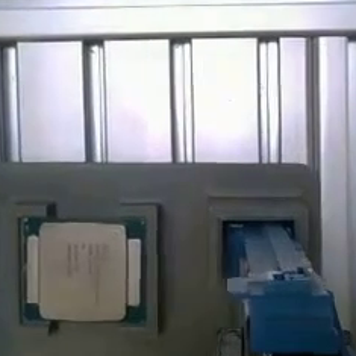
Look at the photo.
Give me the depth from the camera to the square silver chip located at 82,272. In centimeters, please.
25.8 cm

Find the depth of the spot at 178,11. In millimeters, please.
268 mm

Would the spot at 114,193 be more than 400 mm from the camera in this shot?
No

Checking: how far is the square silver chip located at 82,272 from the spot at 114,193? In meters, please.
0.036 m

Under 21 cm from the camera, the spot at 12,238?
No

